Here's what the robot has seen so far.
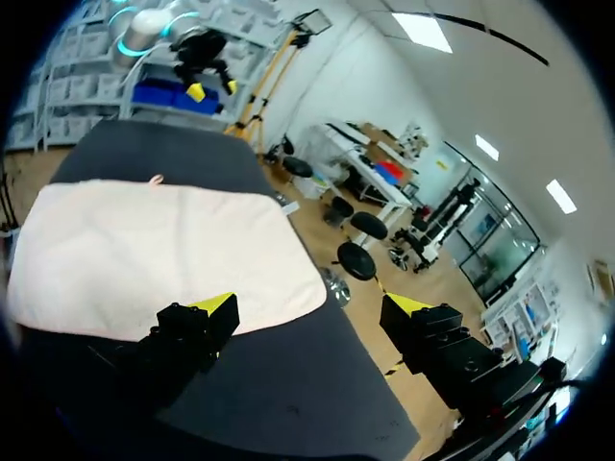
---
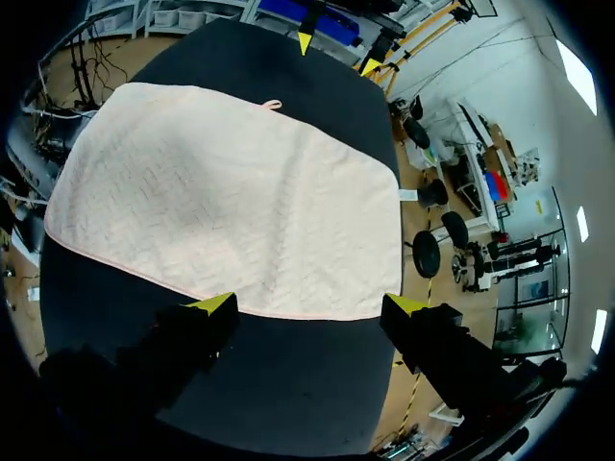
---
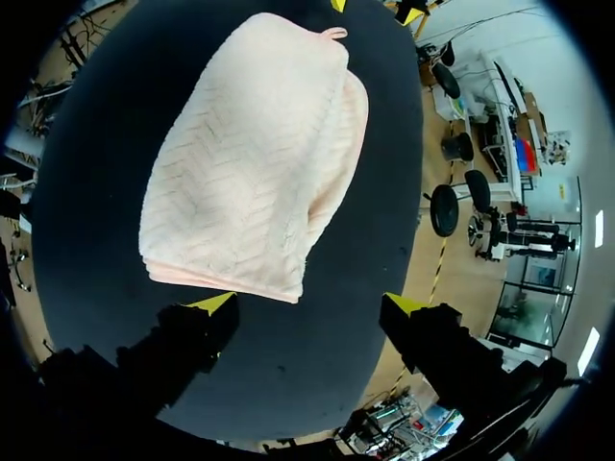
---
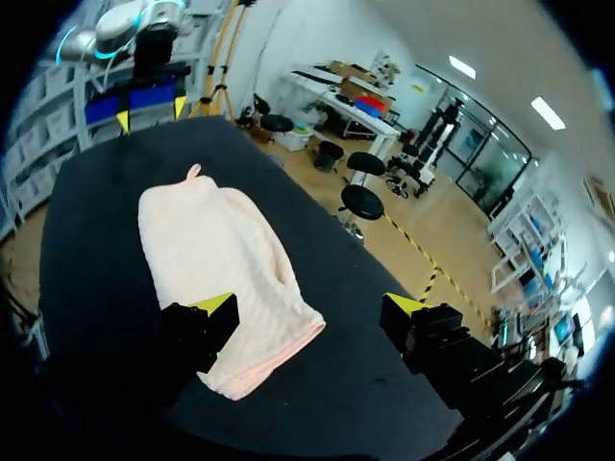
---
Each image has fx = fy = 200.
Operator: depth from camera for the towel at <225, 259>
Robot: 0.30 m
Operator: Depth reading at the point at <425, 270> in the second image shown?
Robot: 1.02 m
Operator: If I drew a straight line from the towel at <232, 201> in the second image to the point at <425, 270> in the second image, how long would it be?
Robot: 1.11 m
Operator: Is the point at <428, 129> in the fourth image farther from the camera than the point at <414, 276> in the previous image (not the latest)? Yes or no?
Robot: yes
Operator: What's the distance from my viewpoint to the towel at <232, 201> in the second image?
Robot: 0.27 m
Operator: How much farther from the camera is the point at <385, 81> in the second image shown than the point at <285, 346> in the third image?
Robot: 1.34 m
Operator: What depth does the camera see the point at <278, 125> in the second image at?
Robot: 0.34 m
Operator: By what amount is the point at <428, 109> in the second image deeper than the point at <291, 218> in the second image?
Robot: 1.49 m
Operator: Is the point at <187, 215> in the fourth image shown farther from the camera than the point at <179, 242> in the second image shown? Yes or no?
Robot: yes
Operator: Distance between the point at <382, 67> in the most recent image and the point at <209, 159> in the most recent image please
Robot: 3.65 m
